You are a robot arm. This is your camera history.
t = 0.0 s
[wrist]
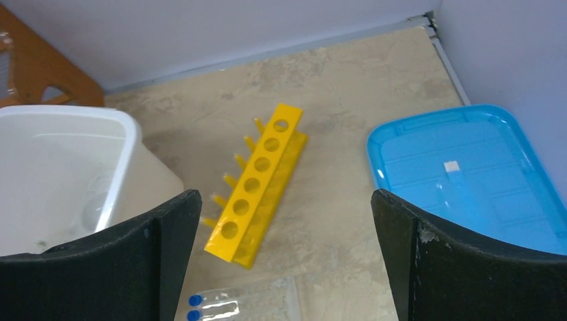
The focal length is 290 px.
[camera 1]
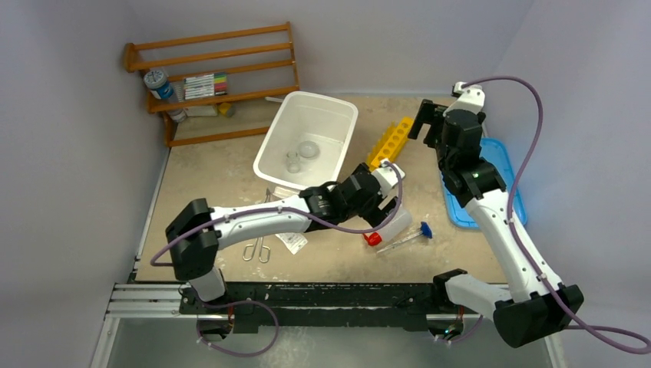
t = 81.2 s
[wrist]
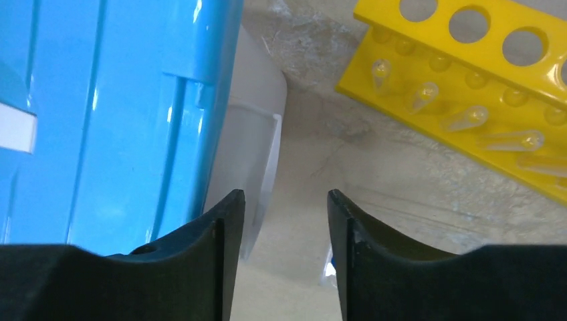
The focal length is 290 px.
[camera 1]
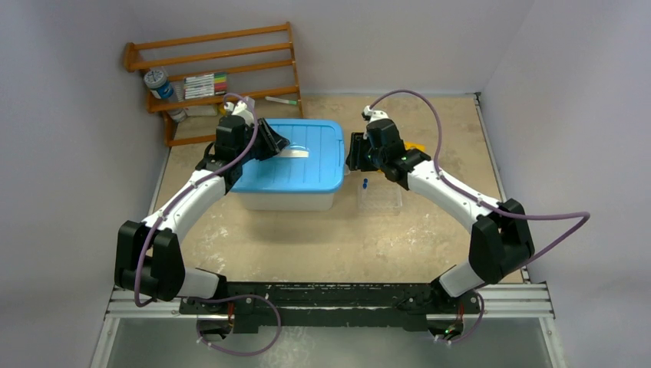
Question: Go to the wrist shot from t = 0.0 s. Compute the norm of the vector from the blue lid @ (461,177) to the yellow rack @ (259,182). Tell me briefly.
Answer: Best guess: 30.3 cm.

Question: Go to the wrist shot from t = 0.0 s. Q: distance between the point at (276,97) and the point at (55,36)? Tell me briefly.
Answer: Approximately 38.6 cm.

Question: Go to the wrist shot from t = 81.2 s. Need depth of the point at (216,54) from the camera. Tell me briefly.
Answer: Approximately 11.1 cm.

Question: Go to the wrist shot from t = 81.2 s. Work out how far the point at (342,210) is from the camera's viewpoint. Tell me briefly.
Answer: 11.0 cm.

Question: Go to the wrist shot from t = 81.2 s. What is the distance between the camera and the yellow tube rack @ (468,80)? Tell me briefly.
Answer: Depth: 23.4 cm.

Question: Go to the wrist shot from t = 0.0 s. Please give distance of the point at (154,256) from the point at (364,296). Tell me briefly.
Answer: Roughly 36.5 cm in a straight line.

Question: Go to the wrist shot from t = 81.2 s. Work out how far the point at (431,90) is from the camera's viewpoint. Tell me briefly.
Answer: Depth: 17.5 cm.

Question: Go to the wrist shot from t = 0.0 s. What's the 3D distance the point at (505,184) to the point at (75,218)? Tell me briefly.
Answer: Looks like 69.3 cm.

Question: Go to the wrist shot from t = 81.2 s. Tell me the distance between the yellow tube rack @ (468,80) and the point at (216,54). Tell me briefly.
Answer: They're about 21.6 cm apart.

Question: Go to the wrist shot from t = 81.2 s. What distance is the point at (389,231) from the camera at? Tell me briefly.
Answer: 9.0 cm.

